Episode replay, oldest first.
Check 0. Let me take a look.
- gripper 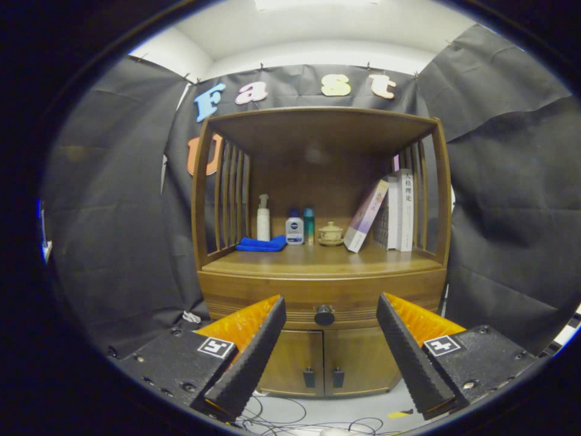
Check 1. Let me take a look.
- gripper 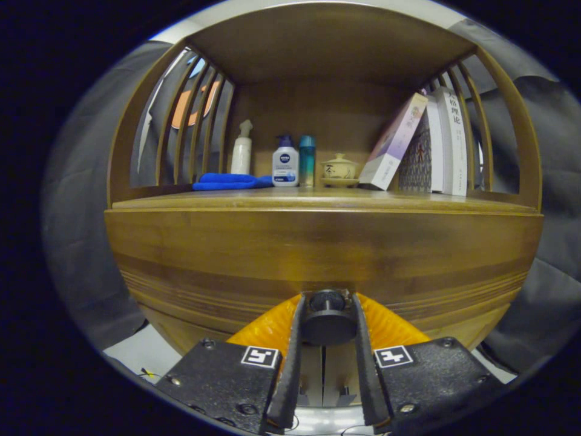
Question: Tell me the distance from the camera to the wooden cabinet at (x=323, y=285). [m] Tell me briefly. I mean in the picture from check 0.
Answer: Approximately 0.344 m.

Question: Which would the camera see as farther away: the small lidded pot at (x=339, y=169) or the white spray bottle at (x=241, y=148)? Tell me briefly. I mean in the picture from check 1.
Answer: The white spray bottle, it's more distant.

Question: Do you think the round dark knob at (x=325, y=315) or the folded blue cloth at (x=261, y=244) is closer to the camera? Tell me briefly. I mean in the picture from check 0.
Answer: That's the round dark knob.

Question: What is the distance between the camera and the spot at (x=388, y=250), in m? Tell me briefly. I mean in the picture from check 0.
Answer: Roughly 0.511 m from the viewpoint.

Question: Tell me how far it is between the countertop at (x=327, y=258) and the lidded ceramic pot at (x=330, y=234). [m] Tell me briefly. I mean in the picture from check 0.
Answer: About 0.156 m, straight-line.

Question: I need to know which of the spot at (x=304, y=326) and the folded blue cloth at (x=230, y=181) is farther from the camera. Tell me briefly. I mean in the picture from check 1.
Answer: It would be the folded blue cloth at (x=230, y=181).

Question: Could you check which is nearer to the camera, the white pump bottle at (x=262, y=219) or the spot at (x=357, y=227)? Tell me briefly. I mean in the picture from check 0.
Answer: The spot at (x=357, y=227), by the look of it.

